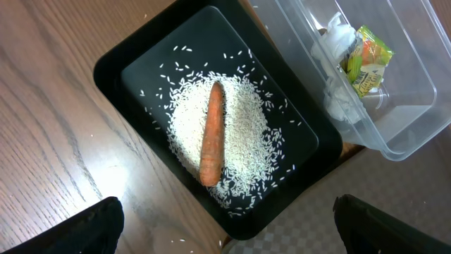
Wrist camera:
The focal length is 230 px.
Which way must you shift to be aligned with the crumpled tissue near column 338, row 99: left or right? right
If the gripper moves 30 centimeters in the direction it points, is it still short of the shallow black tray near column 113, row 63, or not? nope
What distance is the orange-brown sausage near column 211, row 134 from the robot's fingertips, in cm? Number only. 18.9
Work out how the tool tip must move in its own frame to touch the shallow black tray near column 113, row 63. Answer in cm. 13.1 left, then 2.2 up, then 19.7 forward
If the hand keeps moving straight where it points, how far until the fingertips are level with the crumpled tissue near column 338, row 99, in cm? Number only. 18.0
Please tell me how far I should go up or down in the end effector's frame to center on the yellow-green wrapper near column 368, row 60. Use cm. 2.3 up
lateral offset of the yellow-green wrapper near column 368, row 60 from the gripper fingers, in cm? 17.6 right
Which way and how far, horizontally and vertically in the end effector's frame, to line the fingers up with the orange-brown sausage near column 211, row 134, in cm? 1.8 left, then 6.0 down
